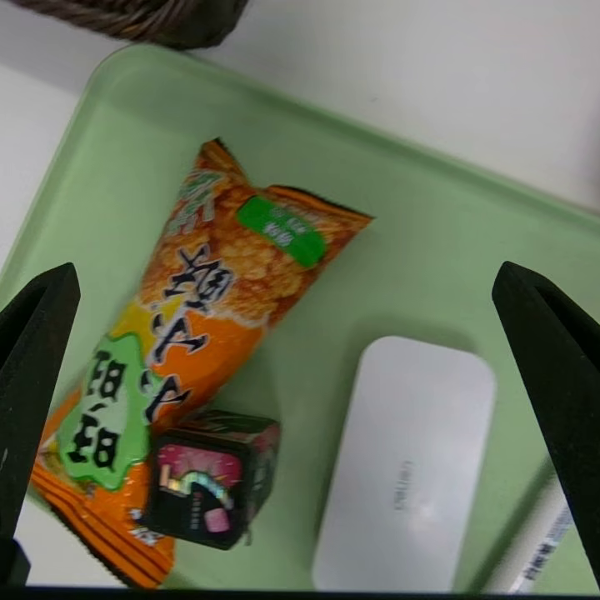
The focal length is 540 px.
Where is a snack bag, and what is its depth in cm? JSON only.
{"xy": [250, 242], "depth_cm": 24.5}
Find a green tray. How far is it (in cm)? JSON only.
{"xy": [405, 284], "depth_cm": 27.8}
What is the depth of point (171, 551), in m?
0.251
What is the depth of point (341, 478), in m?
0.250
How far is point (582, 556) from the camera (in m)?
0.250
